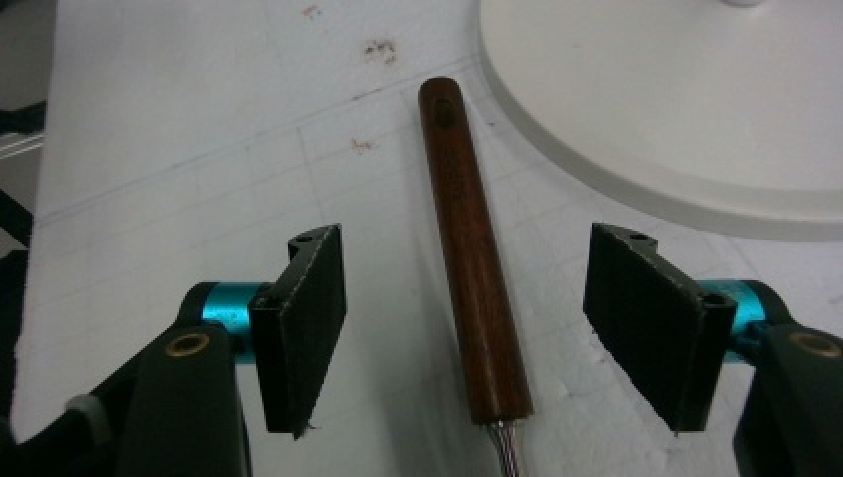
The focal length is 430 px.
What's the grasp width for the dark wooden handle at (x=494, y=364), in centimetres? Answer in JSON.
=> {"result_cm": 1.6}
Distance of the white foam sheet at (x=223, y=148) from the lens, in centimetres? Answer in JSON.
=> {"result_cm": 18.9}
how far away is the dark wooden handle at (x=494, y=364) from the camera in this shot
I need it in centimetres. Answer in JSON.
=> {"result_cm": 11.9}
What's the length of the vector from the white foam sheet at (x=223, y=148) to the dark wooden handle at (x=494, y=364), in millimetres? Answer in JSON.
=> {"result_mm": 148}
